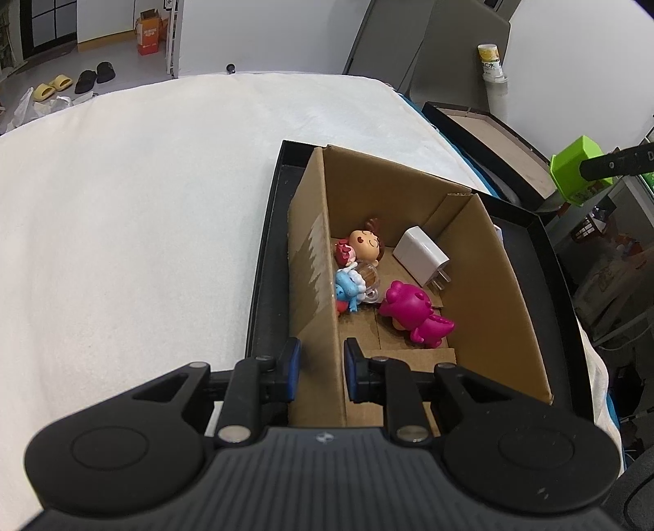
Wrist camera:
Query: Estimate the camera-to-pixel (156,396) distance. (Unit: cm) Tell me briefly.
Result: The estimated depth of pixel (156,396) from the camera is 7.6 centimeters.
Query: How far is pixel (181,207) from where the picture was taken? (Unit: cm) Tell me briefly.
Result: The distance from the camera to pixel (181,207) is 27.5 centimeters.
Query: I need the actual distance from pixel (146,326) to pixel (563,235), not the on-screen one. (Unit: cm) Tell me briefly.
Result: As the crow flies, pixel (146,326) to pixel (563,235) is 79.1 centimeters.
